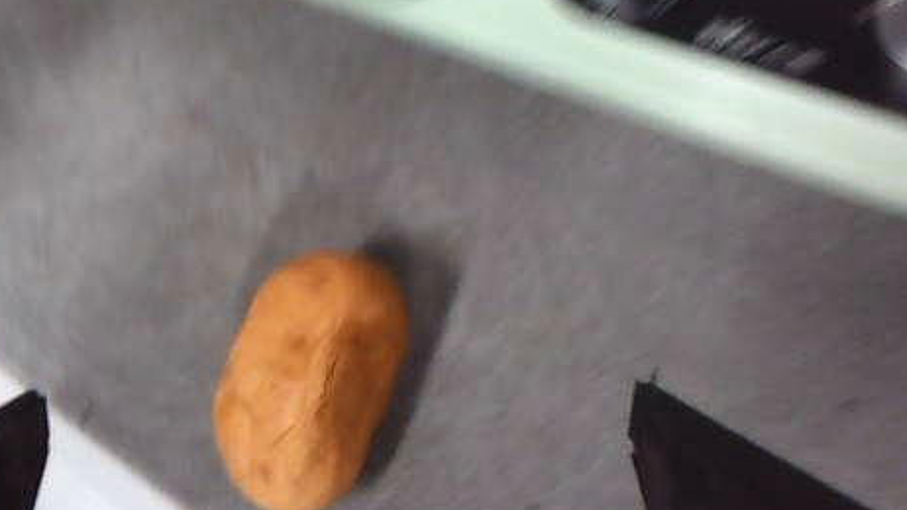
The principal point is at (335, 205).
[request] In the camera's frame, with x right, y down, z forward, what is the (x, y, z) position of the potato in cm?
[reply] [-0.8, 5.6, 28.7]
